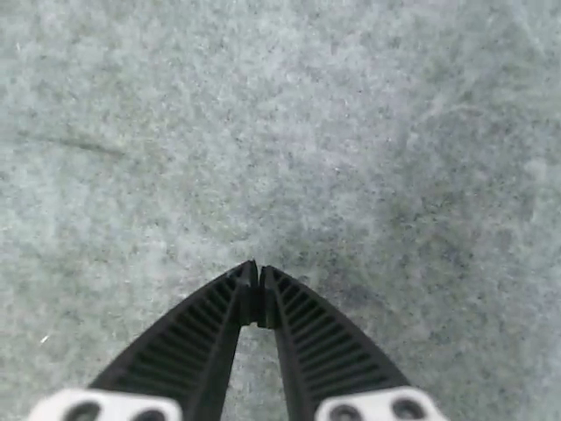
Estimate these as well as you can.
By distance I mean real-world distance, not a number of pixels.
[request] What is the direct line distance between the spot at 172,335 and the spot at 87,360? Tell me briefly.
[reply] 6.1 cm
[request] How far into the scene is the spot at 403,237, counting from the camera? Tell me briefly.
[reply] 13.9 cm, roughly.
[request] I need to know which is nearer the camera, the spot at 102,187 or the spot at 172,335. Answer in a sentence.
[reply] The spot at 172,335 is closest.
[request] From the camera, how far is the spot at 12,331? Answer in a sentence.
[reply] The camera is 13.5 cm from the spot at 12,331.
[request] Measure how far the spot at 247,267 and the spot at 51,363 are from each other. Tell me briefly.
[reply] Somewhere around 7.6 cm.
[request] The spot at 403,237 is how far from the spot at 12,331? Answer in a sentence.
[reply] I'd say 13.8 cm.
